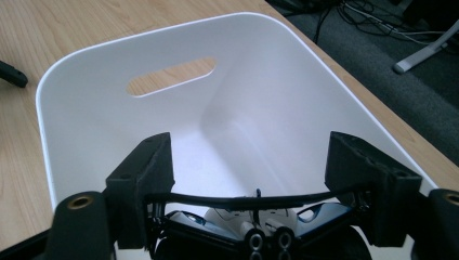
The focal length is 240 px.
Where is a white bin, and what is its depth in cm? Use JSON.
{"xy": [250, 116], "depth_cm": 29.2}
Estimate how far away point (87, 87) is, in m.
0.168
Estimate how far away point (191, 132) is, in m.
0.291
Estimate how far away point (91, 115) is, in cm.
18.9
